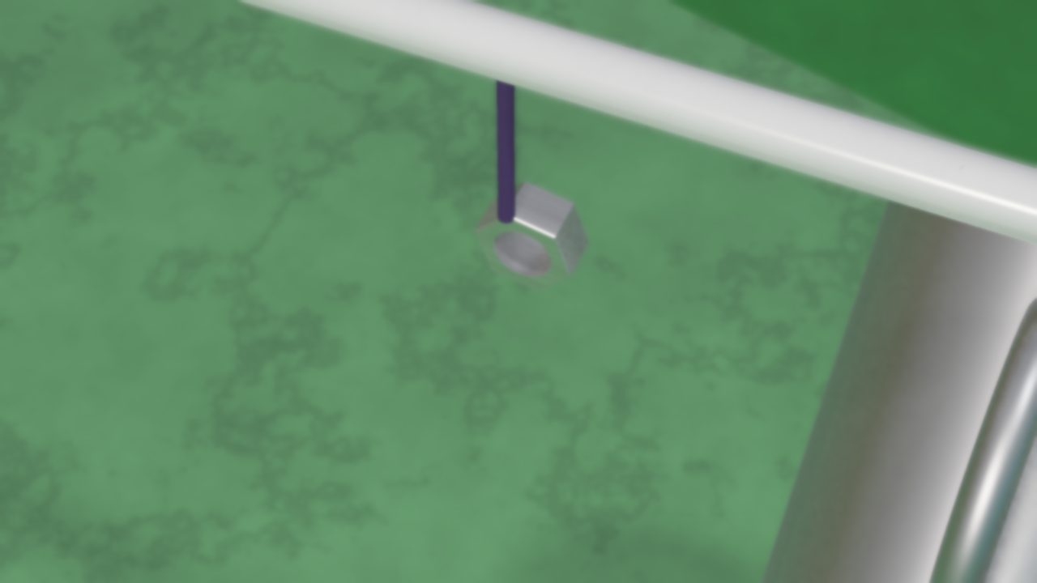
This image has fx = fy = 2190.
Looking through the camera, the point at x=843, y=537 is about 451 millimetres away.
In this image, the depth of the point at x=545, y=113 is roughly 936 millimetres.
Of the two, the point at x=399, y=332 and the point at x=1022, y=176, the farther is the point at x=399, y=332.
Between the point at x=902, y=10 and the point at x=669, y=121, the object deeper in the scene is the point at x=902, y=10.
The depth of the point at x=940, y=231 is 441 millimetres.
